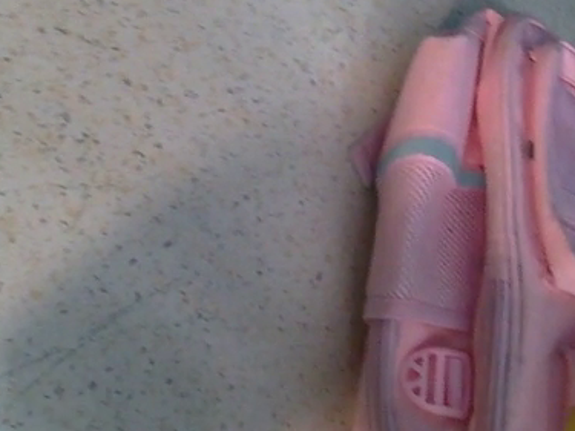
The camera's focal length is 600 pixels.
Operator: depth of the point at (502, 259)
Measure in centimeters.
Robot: The camera is 31.6 centimeters from the point at (502, 259).
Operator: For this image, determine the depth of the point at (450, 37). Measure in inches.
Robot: The depth is 13.3 inches.
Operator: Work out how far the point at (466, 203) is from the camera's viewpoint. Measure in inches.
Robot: Estimated at 12.7 inches.
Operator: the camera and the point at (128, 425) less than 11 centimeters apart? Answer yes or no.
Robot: No.
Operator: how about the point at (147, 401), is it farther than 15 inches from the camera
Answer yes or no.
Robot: No.
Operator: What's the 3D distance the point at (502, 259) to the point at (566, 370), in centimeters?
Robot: Straight line: 6.2 centimeters.
